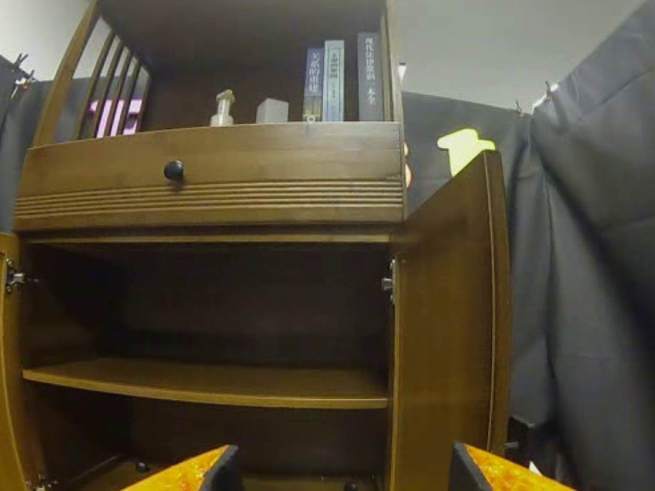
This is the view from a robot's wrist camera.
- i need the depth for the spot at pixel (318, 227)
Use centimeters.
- The depth is 49.6 cm.
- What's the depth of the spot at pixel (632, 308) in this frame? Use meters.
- Depth: 0.809 m.
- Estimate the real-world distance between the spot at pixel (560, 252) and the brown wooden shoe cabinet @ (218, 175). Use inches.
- My estimate is 42.1 in.
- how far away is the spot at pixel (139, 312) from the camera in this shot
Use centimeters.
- 75.9 cm or so.
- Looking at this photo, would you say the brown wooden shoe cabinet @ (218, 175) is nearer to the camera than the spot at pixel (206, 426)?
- yes
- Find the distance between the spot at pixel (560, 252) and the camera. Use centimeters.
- Its depth is about 116.3 cm.
